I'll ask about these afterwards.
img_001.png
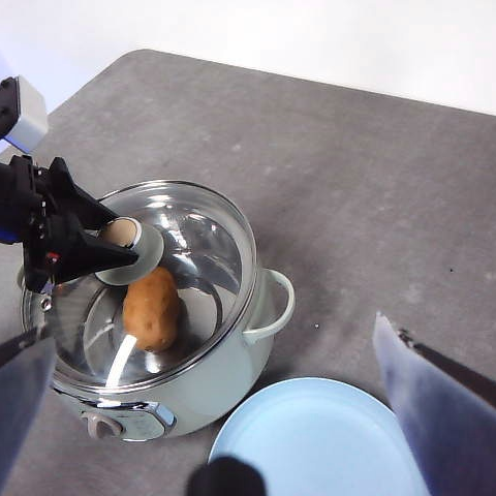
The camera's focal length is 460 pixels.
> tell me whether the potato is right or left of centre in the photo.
left
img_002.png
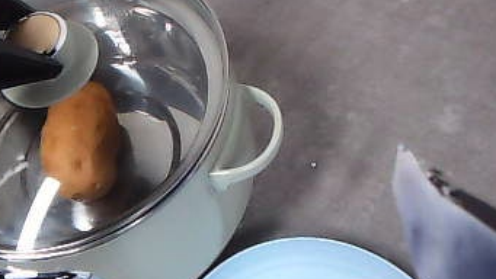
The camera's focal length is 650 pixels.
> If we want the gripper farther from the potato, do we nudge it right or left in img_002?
right
